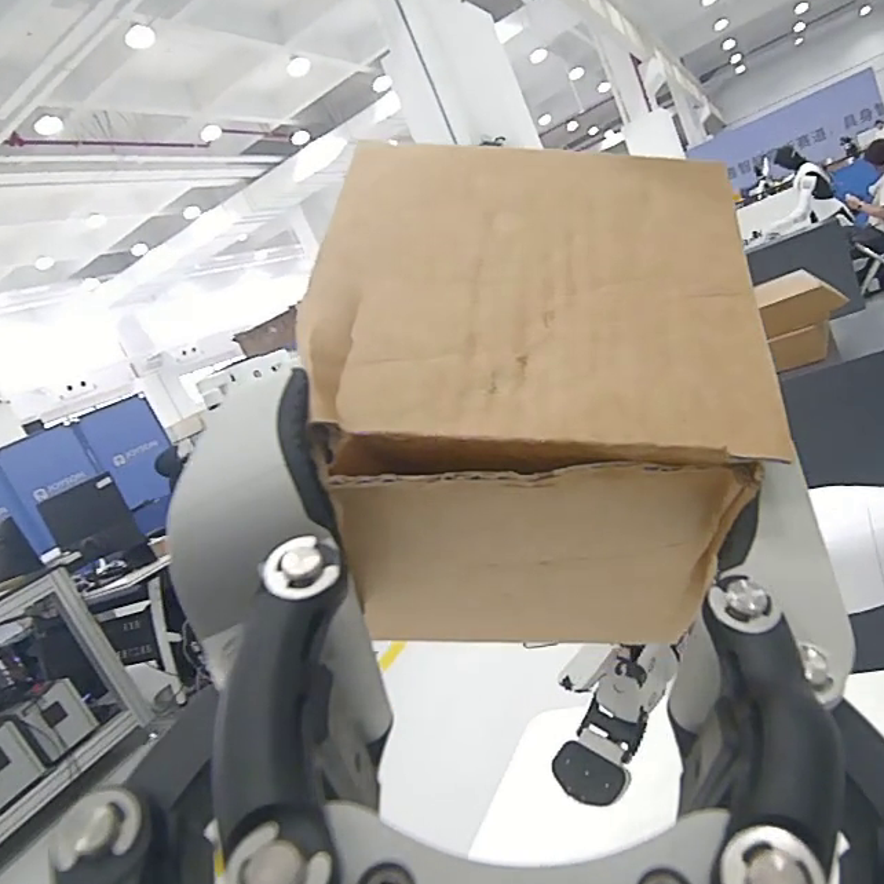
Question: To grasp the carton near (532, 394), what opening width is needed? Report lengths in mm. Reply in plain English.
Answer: The carton near (532, 394) is roughly 75 millimetres across.

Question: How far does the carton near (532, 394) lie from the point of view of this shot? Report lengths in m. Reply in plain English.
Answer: Seen from the camera, the carton near (532, 394) lies at a depth of 0.104 metres.

